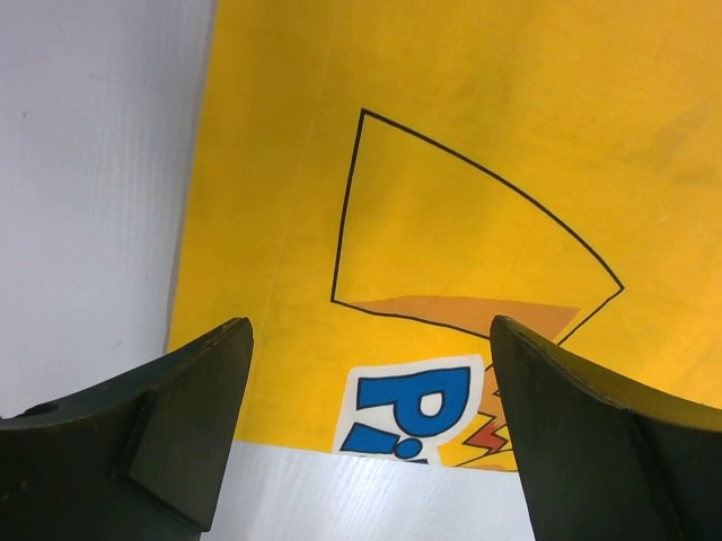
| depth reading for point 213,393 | 11 cm |
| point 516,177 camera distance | 20 cm |
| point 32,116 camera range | 16 cm |
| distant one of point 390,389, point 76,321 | point 390,389 |
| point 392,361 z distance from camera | 24 cm |
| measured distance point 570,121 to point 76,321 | 24 cm |
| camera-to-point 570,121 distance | 19 cm |
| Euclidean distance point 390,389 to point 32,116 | 20 cm |
